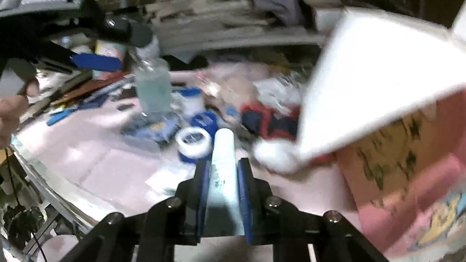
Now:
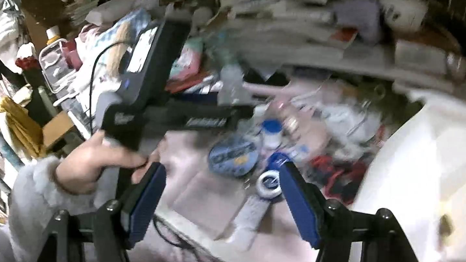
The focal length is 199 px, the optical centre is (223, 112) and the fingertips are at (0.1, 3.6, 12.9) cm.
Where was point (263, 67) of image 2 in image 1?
[185, 55]
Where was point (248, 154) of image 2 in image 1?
[166, 121]
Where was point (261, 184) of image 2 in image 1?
[181, 141]
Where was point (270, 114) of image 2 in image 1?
[190, 86]
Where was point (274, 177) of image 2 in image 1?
[199, 133]
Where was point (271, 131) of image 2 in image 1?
[190, 96]
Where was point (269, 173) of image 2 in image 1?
[191, 130]
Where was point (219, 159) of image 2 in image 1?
[132, 129]
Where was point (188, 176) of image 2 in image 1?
[100, 154]
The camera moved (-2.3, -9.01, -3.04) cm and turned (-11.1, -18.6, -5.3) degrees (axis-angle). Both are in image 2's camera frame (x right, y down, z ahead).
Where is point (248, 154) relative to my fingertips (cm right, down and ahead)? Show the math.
Match in image 1: (166, 121)
Lens distortion: small
Corrected for the turn = (166, 121) rotated by (11.1, 18.6, 5.3) degrees = (233, 80)
Disparity in y = 80 − 154 = -74 px
Pixels from centre = 80 − 112 = -32 px
Depth = (focal length × move down − pixels from centre × move ahead) / disparity = (199 × (-9.01) − (-32) × (-3.04)) / (-74) = (-1792.99 − 97.28) / (-74) = -1890.27 / (-74) = 25.5 cm
Right of the camera ≈ 3.3 cm
Down from the camera ≈ 5.5 cm
Offset = (right, down, depth) − fingertips = (3.3, 5.5, 25.5) − (0.1, 3.6, 12.9) = (3.2, 1.9, 12.6) cm
Would the fingertips close on that exact spot? no
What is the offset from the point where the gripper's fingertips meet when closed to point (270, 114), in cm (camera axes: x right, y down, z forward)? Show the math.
Match in image 1: (190, 86)
Lens distortion: small
Corrected for the turn = (190, 86) rotated by (11.1, 18.6, 5.3) degrees = (260, 45)
Disparity in y = 45 − 114 = -69 px
Pixels from centre = 45 − 112 = -67 px
Depth = (focal length × move down − pixels from centre × move ahead) / disparity = (199 × (-9.01) − (-67) × (-3.04)) / (-69) = (-1792.99 − 203.68) / (-69) = -1996.67 / (-69) = 28.9 cm
Right of the camera ≈ 7.0 cm
Down from the camera ≈ 0.3 cm
Offset = (right, down, depth) − fingertips = (7.0, 0.3, 28.9) − (0.1, 3.6, 12.9) = (6.9, -3.3, 16.0) cm
Would the fingertips close on that exact spot? no
